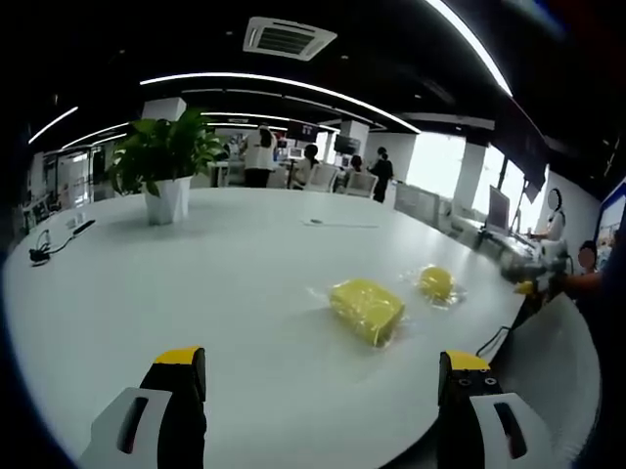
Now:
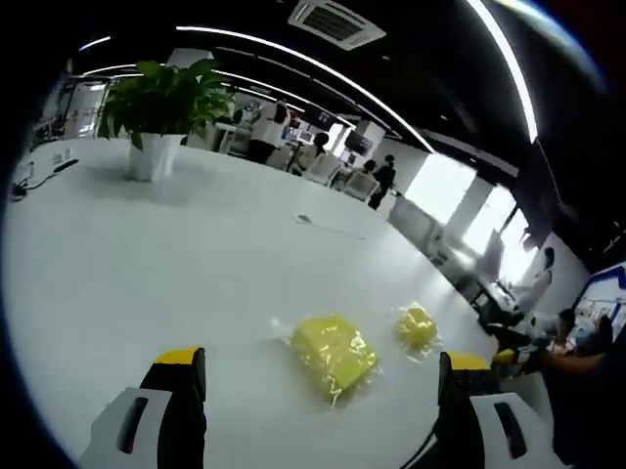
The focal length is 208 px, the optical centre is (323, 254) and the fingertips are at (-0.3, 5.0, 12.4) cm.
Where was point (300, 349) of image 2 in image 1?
[336, 305]
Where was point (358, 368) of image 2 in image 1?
[389, 313]
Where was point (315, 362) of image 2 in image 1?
[349, 311]
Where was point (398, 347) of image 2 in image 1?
[424, 299]
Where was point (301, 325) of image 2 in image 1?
[333, 291]
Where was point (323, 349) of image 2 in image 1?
[354, 301]
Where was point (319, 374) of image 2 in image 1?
[355, 321]
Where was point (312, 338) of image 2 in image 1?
[344, 297]
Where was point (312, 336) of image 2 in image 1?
[343, 296]
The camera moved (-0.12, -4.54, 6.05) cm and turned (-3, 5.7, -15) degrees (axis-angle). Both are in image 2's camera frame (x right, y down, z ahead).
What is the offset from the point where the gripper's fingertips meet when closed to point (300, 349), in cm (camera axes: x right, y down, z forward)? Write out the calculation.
In image 1: (336, 305)
Lens distortion: too large to triangulate
Estimated depth: about 21.8 cm
Right of the camera: about -2.6 cm
Down from the camera: about 10.8 cm
Offset = (right, down, depth) - fingertips = (-2.6, 10.8, 21.8) - (-0.3, 5.0, 12.4) = (-2.3, 5.8, 9.4) cm
If I closed now, would that point be between the fingertips? no
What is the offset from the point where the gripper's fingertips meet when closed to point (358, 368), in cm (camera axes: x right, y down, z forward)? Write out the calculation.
In image 1: (389, 313)
Lens distortion: too large to triangulate
Estimated depth: about 20.0 cm
Right of the camera: about 3.8 cm
Down from the camera: about 12.5 cm
Offset = (right, down, depth) - fingertips = (3.8, 12.5, 20.0) - (-0.3, 5.0, 12.4) = (4.1, 7.5, 7.6) cm
If I closed now, would that point be between the fingertips? no
